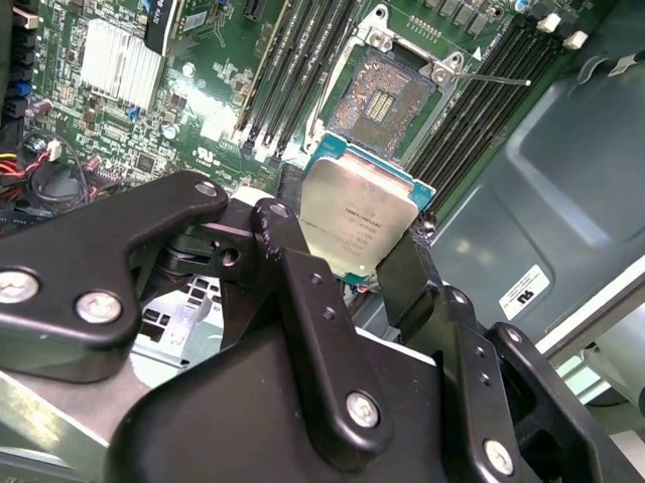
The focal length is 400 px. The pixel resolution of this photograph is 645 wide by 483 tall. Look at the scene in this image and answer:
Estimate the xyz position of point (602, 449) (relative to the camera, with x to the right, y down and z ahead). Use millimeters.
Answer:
(60, 45, 84)

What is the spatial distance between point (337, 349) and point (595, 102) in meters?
0.236

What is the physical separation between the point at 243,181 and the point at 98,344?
25.3 centimetres

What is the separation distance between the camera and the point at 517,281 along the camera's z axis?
0.218m

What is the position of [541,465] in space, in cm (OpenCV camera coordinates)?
(5.0, 5.2, 9.0)

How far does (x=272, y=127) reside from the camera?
27.2 cm

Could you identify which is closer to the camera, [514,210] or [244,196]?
[244,196]

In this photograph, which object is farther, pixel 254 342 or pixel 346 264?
pixel 346 264

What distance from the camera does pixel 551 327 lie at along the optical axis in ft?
0.574

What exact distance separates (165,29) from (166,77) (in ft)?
0.275

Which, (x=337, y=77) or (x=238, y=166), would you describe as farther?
(x=238, y=166)

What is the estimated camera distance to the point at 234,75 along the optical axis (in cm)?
25.8

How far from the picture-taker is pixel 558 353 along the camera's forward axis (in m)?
0.177

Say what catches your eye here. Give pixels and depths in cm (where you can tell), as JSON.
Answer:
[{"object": "cpu", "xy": [357, 226], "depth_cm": 14.8}, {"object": "thin wire locking lever", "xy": [494, 79]}]

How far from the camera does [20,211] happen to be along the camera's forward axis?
10.67 inches

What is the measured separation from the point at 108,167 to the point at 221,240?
0.796 ft

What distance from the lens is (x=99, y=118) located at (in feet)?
0.900

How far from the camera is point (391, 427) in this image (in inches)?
2.41
